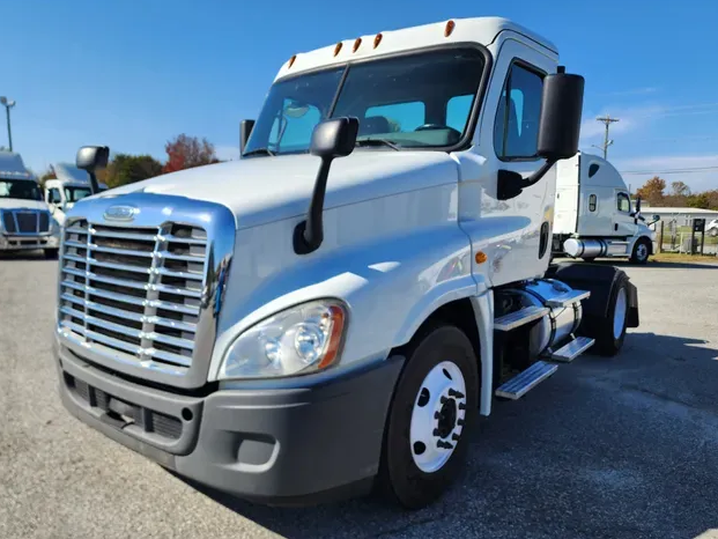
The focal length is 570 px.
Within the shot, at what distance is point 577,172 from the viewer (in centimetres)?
1767

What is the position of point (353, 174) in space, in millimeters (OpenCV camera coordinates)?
(-31, -500, 2968)

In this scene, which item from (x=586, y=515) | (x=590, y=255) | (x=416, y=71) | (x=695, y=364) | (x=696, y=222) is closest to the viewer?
(x=586, y=515)

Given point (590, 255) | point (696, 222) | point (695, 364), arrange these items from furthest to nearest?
point (696, 222)
point (590, 255)
point (695, 364)

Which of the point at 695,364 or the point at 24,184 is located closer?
the point at 695,364

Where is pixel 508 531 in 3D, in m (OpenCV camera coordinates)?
(0.75, 1.31, 2.86)

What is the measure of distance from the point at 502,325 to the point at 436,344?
0.90 metres

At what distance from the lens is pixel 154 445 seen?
255 cm

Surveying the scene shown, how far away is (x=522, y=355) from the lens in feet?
14.6

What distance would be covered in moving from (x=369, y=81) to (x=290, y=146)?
2.38 ft

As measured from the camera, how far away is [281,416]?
2280 mm

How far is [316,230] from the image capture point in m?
2.56

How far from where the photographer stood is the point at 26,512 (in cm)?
292

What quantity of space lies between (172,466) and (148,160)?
5299 cm

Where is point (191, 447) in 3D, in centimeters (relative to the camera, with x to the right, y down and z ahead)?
(-72, 77, 243)

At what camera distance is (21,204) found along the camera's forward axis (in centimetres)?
1783

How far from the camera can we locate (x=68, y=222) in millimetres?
3162

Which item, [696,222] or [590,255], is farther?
[696,222]

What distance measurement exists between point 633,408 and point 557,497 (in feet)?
6.41

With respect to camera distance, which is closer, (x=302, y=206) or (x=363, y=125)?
(x=302, y=206)

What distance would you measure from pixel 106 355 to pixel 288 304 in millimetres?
1076

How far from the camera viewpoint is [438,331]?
2.96 meters

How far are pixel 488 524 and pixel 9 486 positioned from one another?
267 centimetres
